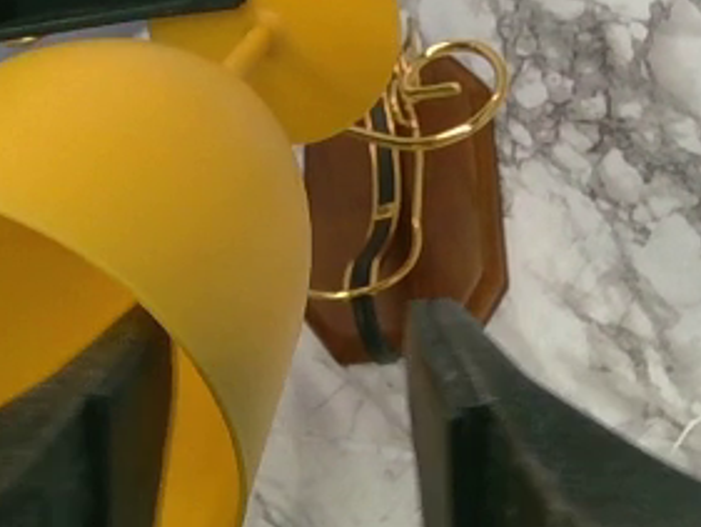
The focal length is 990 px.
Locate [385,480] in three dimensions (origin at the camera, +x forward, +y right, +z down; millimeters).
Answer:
(595, 20, 128)

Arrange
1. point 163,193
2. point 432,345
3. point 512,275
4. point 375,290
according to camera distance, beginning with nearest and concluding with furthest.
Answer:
point 432,345, point 163,193, point 375,290, point 512,275

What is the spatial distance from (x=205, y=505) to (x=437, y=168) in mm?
504

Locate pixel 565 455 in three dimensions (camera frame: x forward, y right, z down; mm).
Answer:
(87, 19, 17)

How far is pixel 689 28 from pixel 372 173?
228 mm

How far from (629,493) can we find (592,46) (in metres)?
0.619

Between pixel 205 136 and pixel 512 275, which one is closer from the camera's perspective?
pixel 205 136

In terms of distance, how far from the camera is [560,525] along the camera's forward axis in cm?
6.6

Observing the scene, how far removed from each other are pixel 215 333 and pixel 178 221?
0.69 inches

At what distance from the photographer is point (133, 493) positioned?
0.109m

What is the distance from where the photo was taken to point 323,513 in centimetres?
60.3

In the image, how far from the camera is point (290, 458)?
0.625m

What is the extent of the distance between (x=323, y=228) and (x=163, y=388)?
21.20 inches

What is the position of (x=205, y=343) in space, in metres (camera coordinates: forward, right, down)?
(0.138, -0.020, 0.011)

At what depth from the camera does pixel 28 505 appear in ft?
0.253

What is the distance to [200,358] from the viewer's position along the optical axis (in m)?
0.136

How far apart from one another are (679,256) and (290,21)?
37.9 centimetres

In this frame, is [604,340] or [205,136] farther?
[604,340]

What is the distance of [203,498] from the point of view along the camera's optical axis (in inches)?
6.26

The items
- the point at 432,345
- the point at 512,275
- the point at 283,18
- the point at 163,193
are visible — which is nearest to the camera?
the point at 432,345

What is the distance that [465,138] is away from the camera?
2.116ft

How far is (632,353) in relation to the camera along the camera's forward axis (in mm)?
566
